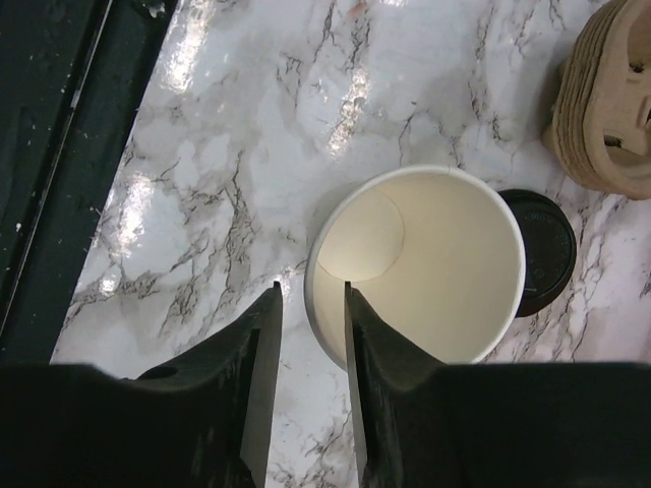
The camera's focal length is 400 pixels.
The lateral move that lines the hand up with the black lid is 153 millimetres to the right.
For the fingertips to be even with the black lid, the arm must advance 94 millimetres.
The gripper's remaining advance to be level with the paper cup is 70 millimetres.
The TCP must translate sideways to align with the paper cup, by 61 millimetres to the right.
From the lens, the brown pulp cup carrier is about 199 millimetres away.
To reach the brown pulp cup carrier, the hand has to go right.
